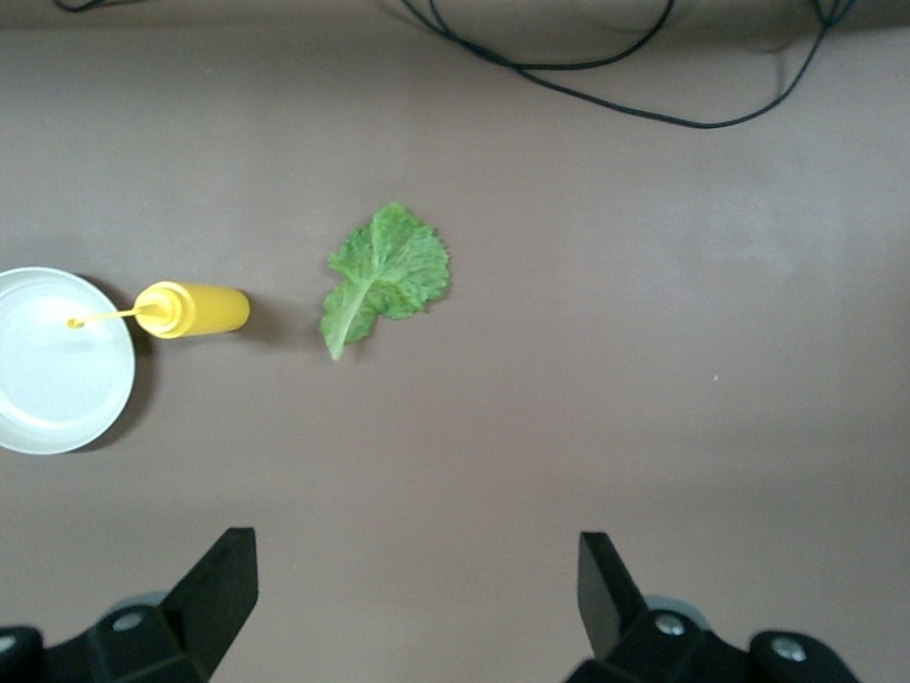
<question>If the end effector should aim straight at the green lettuce leaf, what in-plane move is needed?
[1] 54 mm right; 99 mm down
[2] 54 mm left; 99 mm up
[3] 54 mm right; 99 mm up
[4] 54 mm left; 99 mm down</question>
<answer>2</answer>
<question>Forward gap along the gripper's axis between gripper tips and the green lettuce leaf?
[1] 905 mm
[2] 1887 mm
[3] 434 mm</question>
<answer>3</answer>
